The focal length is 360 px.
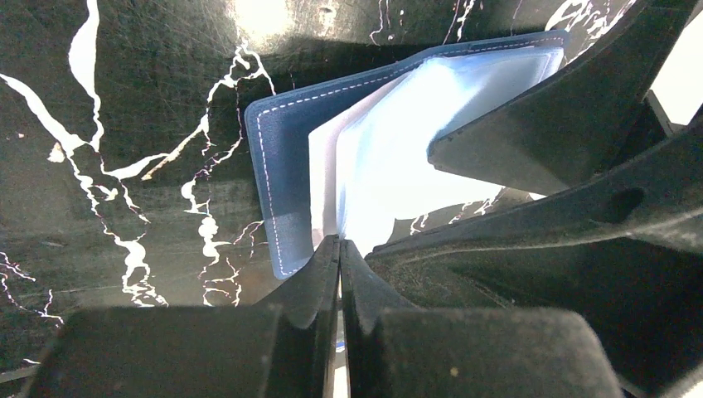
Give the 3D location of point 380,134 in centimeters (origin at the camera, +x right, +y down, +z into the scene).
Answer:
(1.5, -3.0, 15.8)

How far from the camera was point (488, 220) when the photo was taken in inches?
3.69

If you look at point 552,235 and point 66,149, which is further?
point 66,149

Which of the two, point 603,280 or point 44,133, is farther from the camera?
point 44,133

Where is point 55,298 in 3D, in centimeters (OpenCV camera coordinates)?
(-13.2, 4.4, 16.2)

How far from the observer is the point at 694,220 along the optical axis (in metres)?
0.06

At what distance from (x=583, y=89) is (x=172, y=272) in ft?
0.66

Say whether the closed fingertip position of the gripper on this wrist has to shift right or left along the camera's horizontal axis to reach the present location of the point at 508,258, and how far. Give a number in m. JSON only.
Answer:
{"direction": "right", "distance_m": 0.045}

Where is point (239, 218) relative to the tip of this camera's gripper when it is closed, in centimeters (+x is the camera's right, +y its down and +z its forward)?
(-4.8, -1.0, 2.4)

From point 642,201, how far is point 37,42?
14.9 cm

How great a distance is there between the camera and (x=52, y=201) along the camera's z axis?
0.13m

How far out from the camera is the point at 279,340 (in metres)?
0.04

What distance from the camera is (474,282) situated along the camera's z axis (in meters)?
0.10

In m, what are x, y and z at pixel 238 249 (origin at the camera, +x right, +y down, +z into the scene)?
(-0.056, 0.025, 0.189)

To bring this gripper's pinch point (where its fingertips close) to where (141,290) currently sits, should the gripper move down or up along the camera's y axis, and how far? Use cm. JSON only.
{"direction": "down", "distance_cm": 2.7}

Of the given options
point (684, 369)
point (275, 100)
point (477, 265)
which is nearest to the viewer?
point (684, 369)

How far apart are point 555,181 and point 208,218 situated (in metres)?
0.16

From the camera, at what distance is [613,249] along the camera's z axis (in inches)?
3.11

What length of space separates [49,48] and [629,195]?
0.15 metres

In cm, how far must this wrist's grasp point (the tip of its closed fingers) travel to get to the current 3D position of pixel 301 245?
6.1

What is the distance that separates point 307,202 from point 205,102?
7.2 cm

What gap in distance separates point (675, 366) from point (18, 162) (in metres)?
0.19

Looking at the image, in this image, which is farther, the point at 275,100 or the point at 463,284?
the point at 275,100

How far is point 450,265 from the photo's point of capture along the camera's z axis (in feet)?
0.34

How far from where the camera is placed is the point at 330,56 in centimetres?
13.4

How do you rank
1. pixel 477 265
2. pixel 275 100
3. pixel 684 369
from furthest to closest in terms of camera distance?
1. pixel 275 100
2. pixel 477 265
3. pixel 684 369

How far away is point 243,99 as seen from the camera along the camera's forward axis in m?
0.13
